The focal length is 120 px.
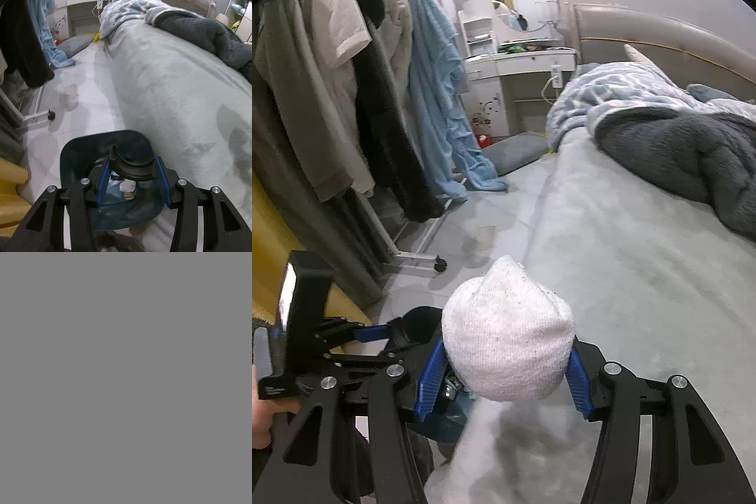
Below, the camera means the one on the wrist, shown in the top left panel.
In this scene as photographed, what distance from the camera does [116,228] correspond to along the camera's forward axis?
0.184m

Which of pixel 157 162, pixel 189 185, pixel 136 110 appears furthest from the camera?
pixel 136 110

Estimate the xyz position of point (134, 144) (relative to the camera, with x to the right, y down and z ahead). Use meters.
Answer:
(0.022, 0.045, 0.286)

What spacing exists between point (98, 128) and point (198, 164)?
1.715 feet

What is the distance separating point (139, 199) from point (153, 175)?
0.410 metres

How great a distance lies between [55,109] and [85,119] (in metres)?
0.228

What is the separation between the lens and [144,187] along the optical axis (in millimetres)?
445

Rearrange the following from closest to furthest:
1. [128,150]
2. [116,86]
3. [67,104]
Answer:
[128,150]
[116,86]
[67,104]

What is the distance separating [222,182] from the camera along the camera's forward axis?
0.352 ft

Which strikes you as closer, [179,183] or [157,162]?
[179,183]

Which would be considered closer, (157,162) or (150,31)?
(157,162)

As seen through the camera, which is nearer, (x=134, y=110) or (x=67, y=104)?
(x=134, y=110)

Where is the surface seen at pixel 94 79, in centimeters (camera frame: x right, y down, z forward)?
(-22.2, -32.3, 77.5)

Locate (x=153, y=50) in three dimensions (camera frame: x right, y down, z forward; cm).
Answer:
(6.7, -18.9, 25.1)

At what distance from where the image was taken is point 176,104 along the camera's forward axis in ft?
0.615

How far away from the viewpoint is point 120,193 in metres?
0.447

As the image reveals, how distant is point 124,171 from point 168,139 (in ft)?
0.401

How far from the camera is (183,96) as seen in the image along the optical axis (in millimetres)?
181

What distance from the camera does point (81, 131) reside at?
58.5 centimetres

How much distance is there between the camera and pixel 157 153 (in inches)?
9.66

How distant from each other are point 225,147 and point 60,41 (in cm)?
164.4

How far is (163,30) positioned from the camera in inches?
12.37

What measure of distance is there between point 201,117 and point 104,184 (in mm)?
160
